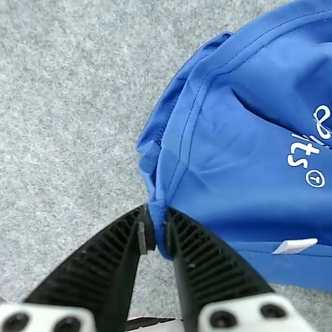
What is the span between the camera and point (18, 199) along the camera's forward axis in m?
0.238

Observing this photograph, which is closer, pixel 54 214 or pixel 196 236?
pixel 196 236

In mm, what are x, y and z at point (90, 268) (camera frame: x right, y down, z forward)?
(-22, 30, 93)

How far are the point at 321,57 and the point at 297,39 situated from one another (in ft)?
0.060

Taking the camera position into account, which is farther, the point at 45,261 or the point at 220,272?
the point at 45,261

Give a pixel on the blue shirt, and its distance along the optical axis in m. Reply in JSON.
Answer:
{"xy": [267, 137], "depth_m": 0.195}

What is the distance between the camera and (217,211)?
0.193 m

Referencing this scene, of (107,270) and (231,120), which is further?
(231,120)

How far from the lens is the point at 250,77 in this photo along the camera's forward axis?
0.188 m

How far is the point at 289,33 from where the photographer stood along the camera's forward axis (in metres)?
0.185

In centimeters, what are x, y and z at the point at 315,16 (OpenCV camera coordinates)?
(8.8, -8.8, 18.4)

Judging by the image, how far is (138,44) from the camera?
0.210 meters

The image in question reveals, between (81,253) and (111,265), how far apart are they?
0.010 metres

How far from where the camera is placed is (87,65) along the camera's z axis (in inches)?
8.43

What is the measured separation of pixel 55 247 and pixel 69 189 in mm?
49

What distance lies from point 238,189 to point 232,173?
0.011 meters

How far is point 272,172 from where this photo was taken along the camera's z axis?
0.194m

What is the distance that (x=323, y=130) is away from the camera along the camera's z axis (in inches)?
7.67
